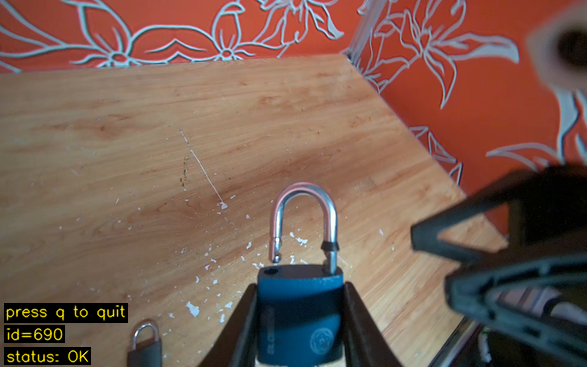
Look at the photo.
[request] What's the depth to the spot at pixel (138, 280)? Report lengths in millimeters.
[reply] 269 mm.
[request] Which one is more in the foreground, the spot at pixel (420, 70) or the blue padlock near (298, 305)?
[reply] The blue padlock near (298, 305).
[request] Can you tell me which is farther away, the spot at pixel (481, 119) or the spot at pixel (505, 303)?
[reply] The spot at pixel (481, 119).
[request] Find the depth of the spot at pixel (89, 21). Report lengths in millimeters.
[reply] 384 mm.
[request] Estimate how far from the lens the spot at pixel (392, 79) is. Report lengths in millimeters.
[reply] 684 mm.
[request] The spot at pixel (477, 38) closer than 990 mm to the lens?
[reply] Yes.
